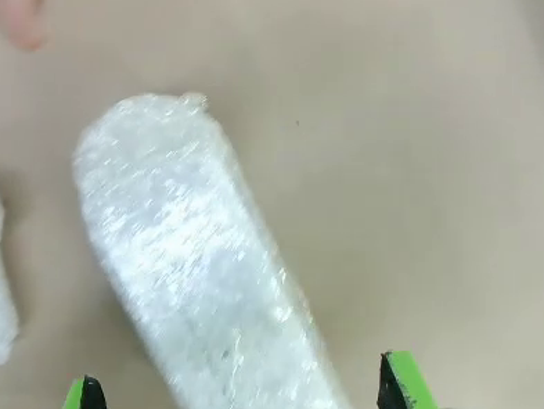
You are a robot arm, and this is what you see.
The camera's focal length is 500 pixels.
Need depth of the surface at (x=485, y=408) from the camera. Reply in plain English.
The depth is 10.3 inches.
Need depth of the surface at (x=537, y=111) from the camera. Reply in plain English.
The depth is 9.8 inches.
Need depth of the surface at (x=532, y=88) from the camera. Reply in plain English.
The depth is 9.8 inches.
Need depth of the surface at (x=361, y=76) from the camera. Reply in plain English.
The depth is 9.4 inches.
Need depth of the surface at (x=230, y=287) from the camera. Reply in plain English.
The depth is 6.3 inches.
Need depth of the surface at (x=456, y=158) from the camera. Reply in plain English.
The depth is 9.7 inches.
